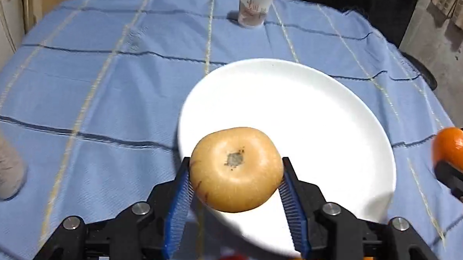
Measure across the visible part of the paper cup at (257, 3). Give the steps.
True size ≈ 6.3 cm
Edges: (238, 3), (271, 4)
Apparent size = √((271 - 238)² + (4 - 3)²) = 33 px
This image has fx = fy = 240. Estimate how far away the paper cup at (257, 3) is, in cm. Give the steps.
Depth = focal length × true size / apparent size = 240 × 6.3 / 33 = 45.8 cm
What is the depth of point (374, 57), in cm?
46.2
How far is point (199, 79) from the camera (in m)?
0.33
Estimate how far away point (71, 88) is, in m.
0.28
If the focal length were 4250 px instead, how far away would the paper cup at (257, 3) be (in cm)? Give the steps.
Depth = focal length × true size / apparent size = 4250 × 6.3 / 33 = 811.4 cm
